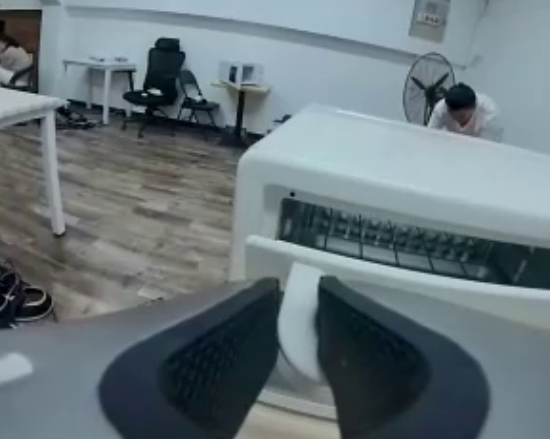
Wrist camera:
**Next, the distance between point [325, 83] and point [195, 23]. Report lengths in m.**
That's roughly 1.84 metres.

**Next, the distance between point [352, 54] and point [188, 84]. Report lengths in m.**
That's roughly 2.13 metres.

**Next, the distance between point [42, 4] and point [354, 60]. Report lengths in m.**
That's roughly 4.59 metres.

**For point [401, 241] and point [195, 23], whose distance to the camera is larger?**
Point [195, 23], I'd say.

**Depth estimate for point [352, 54], please. Report lengths in m.**
Roughly 3.00 metres.

**does point [325, 83] exceed 2 metres in distance from the camera**
yes

**Tell me how far into the scene point [188, 84] sits, measured from the camera. Report lengths in m.**
Roughly 3.32 metres from the viewpoint.

